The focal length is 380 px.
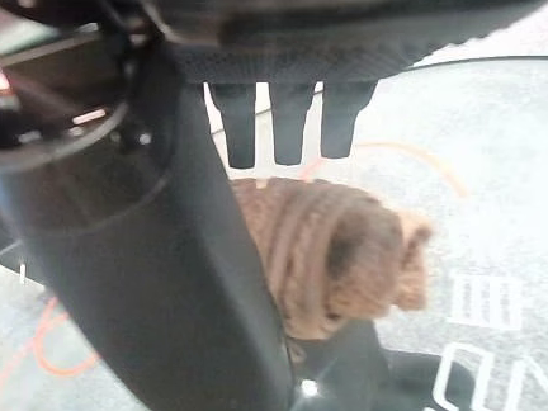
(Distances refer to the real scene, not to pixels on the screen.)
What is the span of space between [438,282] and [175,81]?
15.2cm

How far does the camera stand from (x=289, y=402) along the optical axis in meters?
0.115

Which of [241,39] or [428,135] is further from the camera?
[428,135]

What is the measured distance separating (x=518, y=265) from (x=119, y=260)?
162 mm

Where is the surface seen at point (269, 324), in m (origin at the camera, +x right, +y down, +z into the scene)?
(-0.001, 0.029, 0.097)

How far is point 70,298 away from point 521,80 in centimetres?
24.4

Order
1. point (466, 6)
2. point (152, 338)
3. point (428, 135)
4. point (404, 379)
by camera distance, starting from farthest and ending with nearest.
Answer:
point (428, 135) > point (404, 379) > point (152, 338) > point (466, 6)

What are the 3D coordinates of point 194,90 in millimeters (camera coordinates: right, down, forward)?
(-14, -21, 67)

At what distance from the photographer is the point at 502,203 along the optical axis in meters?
0.183

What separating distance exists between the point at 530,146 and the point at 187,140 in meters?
0.191

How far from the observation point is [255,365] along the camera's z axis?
95mm

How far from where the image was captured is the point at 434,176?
210mm

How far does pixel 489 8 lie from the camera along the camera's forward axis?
53 mm

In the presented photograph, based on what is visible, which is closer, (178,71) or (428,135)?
(178,71)

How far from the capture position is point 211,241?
0.075 metres

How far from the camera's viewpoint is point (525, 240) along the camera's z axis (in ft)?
0.556

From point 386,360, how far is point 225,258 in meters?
0.115

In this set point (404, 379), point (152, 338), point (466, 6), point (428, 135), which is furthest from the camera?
point (428, 135)

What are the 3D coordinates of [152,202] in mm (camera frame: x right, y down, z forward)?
(-20, -1, 63)

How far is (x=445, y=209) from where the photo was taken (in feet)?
0.641

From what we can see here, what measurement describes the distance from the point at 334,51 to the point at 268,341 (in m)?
0.070

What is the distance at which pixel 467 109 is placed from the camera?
0.225 meters
